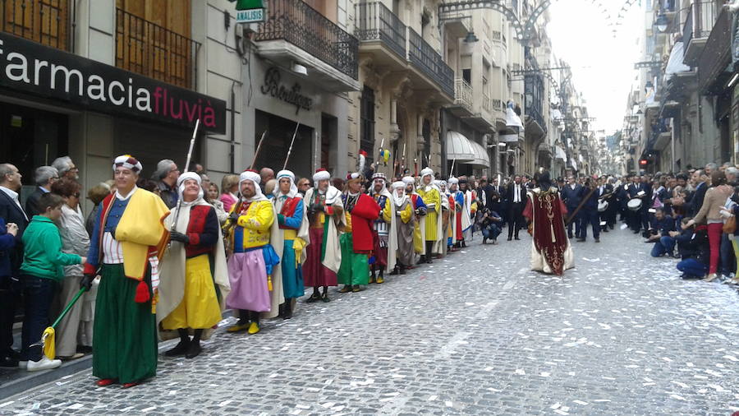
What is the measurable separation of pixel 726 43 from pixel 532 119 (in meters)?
32.4

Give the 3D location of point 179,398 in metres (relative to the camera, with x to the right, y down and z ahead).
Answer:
(-1.39, 1.39, 4.88)

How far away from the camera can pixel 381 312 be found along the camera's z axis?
8.17 meters

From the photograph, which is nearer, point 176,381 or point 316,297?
point 176,381

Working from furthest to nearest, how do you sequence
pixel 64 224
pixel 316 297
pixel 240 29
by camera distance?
pixel 240 29 > pixel 316 297 > pixel 64 224

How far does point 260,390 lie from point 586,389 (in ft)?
7.90

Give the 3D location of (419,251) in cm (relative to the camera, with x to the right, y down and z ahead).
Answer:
(98, 85, 1314)

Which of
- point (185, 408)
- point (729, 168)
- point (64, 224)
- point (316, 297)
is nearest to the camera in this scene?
point (185, 408)

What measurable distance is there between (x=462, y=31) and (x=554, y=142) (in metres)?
43.8

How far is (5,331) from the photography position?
5.77m

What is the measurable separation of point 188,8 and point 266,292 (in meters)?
8.04

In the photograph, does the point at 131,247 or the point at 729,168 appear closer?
the point at 131,247

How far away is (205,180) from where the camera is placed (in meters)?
7.89

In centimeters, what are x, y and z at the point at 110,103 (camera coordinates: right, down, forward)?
(-379, -153, 976)

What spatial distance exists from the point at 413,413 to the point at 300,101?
43.0ft

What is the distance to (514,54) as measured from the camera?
146 feet

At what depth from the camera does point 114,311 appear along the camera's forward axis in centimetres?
527

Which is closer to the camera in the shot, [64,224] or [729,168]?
[64,224]

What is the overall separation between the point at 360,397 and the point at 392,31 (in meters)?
17.0

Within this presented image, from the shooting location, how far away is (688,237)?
11555mm

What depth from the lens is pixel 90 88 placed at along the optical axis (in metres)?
9.35

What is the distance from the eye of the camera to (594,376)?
5242mm

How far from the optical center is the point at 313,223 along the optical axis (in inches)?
369
